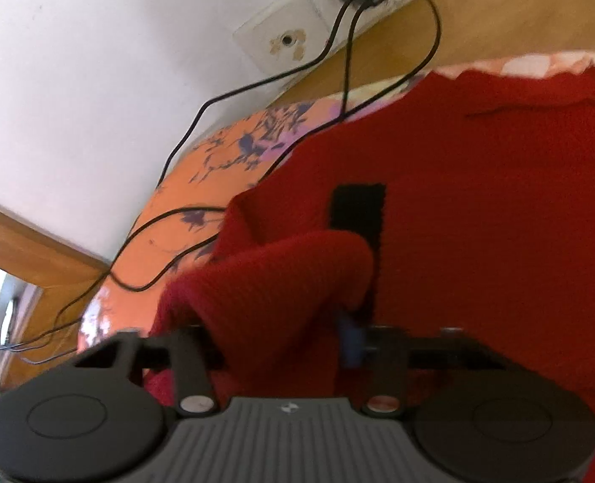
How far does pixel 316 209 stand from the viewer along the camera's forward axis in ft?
0.701

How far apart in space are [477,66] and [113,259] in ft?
1.610

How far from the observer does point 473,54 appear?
0.220 meters

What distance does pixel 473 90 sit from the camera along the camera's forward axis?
7.07 inches

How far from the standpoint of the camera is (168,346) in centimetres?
8.2

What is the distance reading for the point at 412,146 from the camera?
0.633 feet

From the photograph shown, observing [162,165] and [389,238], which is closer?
[389,238]

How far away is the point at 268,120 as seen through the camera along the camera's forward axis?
293 millimetres

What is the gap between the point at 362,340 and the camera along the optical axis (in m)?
0.088

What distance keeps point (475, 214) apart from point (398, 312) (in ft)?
0.230

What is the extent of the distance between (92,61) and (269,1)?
0.628 feet

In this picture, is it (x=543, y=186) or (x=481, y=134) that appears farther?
(x=481, y=134)

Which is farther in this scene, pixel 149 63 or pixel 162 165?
pixel 162 165

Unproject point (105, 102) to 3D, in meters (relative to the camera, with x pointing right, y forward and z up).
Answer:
(-0.201, 0.264, 0.146)

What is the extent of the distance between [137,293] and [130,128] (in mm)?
183

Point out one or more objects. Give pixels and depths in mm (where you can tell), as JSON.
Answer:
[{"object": "sweater", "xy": [503, 226], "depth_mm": 146}, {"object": "sleeve", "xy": [284, 280]}]

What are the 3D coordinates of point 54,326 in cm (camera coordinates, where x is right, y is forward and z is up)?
(-40.5, 40.0, -14.3)

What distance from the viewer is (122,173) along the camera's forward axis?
1.080 feet
